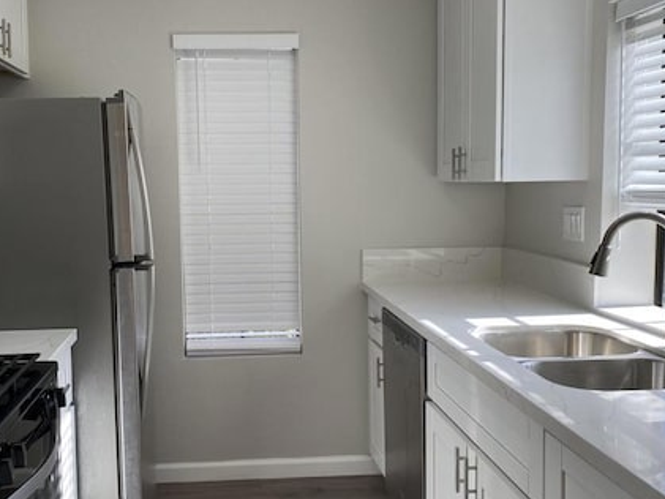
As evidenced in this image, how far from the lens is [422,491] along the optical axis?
97.2 inches

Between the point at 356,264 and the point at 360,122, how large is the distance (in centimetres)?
64

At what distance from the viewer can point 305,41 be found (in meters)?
3.22

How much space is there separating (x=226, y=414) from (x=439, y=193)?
4.57 ft

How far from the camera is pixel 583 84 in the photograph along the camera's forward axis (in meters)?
2.69

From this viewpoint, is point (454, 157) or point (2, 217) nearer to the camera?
point (2, 217)

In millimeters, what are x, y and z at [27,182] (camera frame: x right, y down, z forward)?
(-1005, -222, 2353)

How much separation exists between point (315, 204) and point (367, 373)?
81 cm

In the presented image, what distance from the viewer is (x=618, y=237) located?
8.47 feet

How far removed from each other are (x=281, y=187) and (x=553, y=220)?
1.14 meters

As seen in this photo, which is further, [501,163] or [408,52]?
[408,52]

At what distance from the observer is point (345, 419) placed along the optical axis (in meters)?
3.41

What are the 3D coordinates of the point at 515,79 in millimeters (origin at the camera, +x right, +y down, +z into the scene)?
(638, -596, 2652)

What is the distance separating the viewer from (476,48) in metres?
2.83

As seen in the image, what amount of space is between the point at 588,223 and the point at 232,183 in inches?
57.7

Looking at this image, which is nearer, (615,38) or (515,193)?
(615,38)

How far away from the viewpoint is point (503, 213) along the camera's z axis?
136 inches

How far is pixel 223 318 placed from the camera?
3305 millimetres

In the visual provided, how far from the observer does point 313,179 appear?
329 centimetres

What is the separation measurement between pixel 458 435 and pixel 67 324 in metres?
1.31

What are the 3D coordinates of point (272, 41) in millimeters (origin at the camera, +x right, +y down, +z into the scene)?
(-262, -901, 3185)
